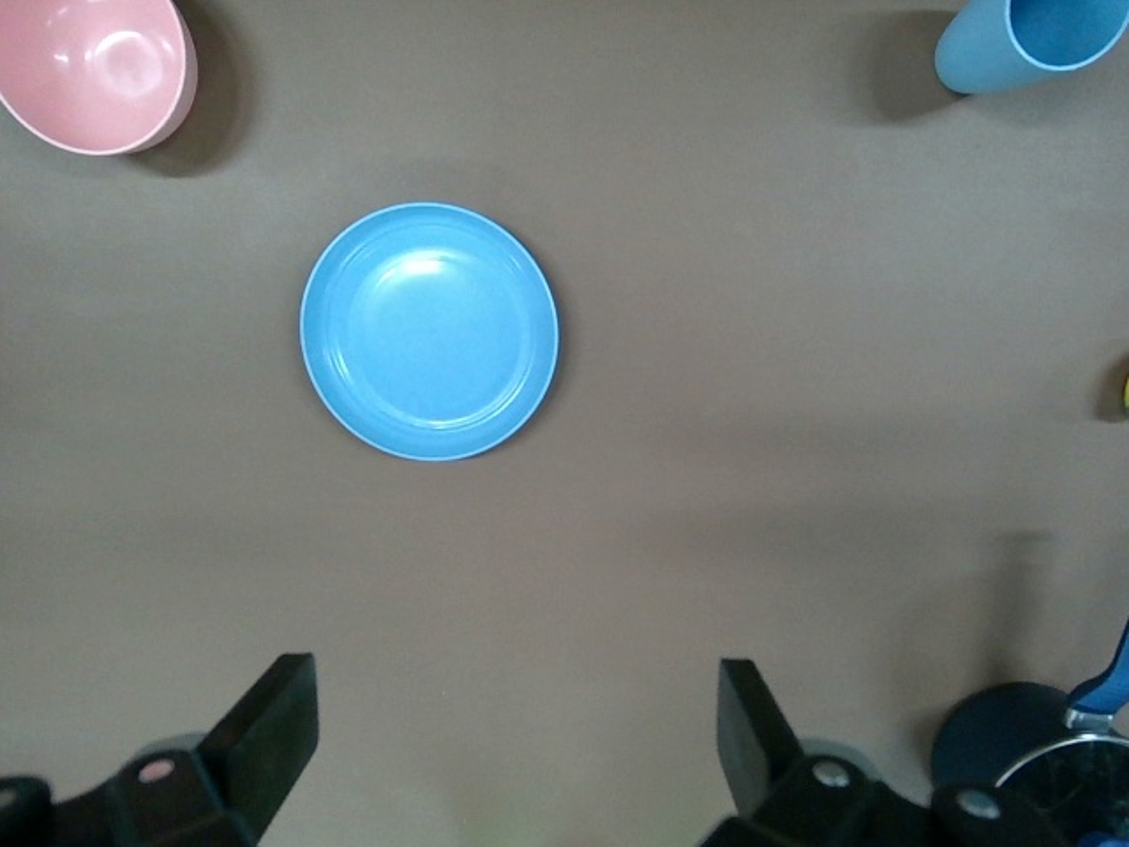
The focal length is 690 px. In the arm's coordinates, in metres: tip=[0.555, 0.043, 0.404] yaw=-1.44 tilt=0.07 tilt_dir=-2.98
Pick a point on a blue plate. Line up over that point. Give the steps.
Blue plate: at (429, 313)
Spot straight below the gripper: (549, 407)
Error right in the picture ≈ -0.093 m
Error up in the picture ≈ 0.079 m
Picture right, in the arm's axes = (cos(yaw), sin(yaw)) = (cos(-1.44), sin(-1.44)) = (0.130, -0.991)
Picture up, in the arm's axes = (-sin(yaw), cos(yaw)) = (0.991, 0.130)
Move = error right * picture right + error up * picture up = -0.093 * (0.130, -0.991) + 0.079 * (0.991, 0.130) = (0.066, 0.102) m
Goal = tip + move = (0.555, 0.043) + (0.066, 0.102) = (0.621, 0.145) m
Length of the move = sqrt(0.066^2 + 0.102^2) = 0.121 m
Lined up to begin with (within 0.02 m)? 0.121 >= 0.02, so no
